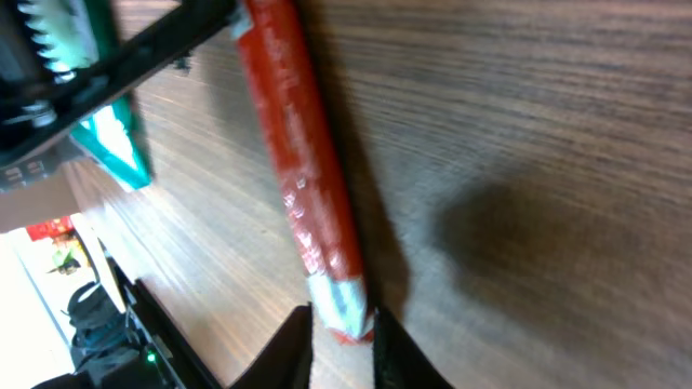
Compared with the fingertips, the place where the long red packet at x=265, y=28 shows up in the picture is higher.
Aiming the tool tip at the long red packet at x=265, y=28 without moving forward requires 0.021 metres to the left and 0.072 metres up.
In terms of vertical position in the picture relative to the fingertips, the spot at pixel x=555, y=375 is further down.
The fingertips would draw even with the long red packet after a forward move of 0.034 metres.
